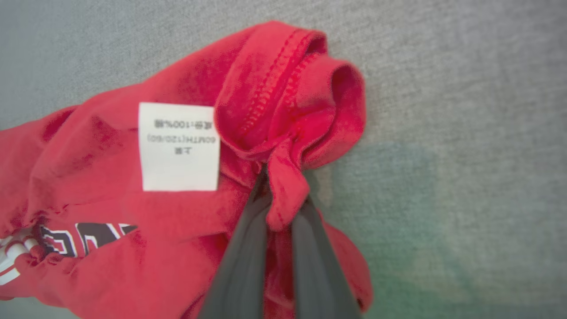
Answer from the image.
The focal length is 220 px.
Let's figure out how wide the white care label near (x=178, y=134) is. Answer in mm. Approx. 27 millimetres.
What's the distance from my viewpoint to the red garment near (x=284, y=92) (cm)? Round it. Approx. 8 centimetres.
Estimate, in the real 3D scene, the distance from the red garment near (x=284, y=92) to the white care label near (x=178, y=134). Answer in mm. Approx. 41 millimetres.
